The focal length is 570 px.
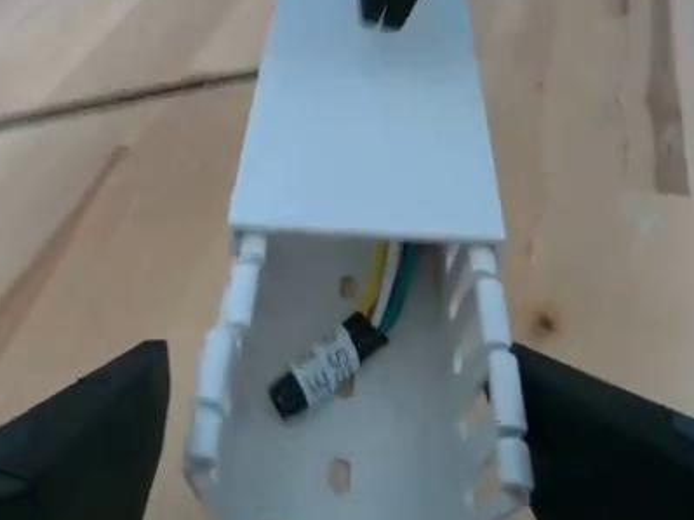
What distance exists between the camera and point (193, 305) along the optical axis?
16.3cm

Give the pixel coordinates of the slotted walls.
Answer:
(214, 383)

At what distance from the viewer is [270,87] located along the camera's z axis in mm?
132

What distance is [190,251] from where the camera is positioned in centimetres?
17.5

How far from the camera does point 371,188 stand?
0.384ft

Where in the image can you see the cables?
(369, 305)

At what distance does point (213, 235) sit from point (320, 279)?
0.136 feet

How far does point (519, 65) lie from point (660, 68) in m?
0.056

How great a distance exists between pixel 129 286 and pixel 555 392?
125mm

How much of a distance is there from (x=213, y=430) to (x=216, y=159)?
13.4 centimetres

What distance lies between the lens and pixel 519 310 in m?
0.170

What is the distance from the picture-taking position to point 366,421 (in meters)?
0.142

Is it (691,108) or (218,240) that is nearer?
(218,240)

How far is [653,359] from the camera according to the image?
0.535 ft

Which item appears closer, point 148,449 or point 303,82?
point 148,449

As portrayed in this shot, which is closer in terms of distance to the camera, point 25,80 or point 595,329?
point 595,329

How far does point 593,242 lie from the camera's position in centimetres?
18.8

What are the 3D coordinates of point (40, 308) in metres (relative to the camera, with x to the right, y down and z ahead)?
(-0.091, 0.015, 0.158)

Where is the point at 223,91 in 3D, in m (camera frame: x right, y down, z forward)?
(-0.050, -0.068, 0.225)
